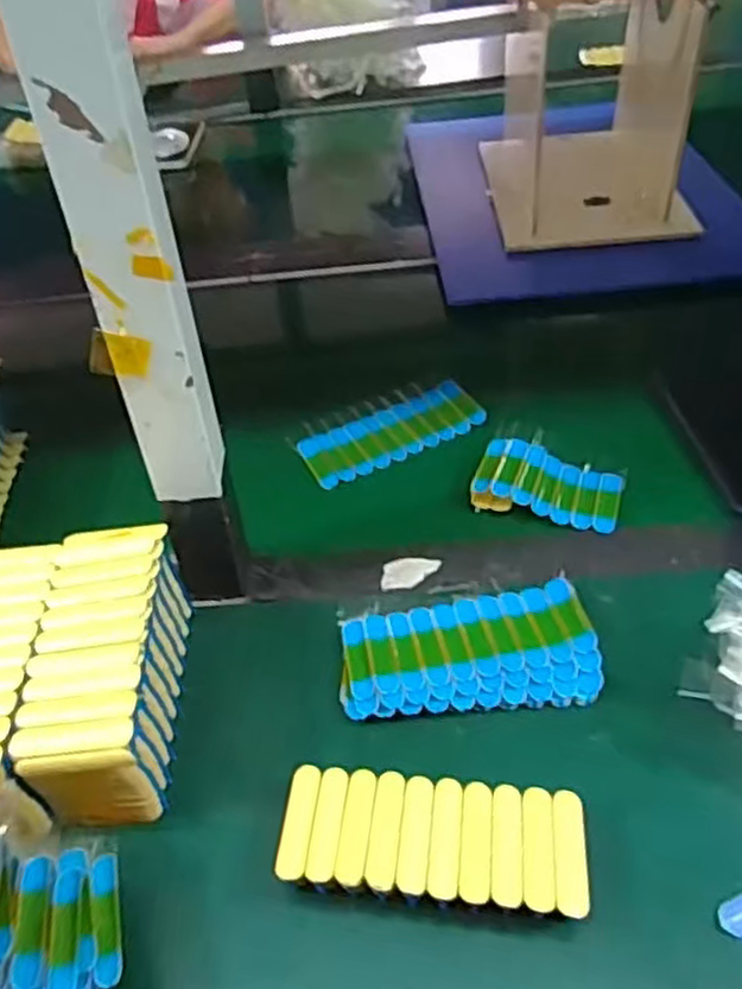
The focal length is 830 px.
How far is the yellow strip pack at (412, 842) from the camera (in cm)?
43.3
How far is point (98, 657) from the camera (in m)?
0.456
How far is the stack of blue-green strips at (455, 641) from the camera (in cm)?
51.8
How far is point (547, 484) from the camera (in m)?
0.609
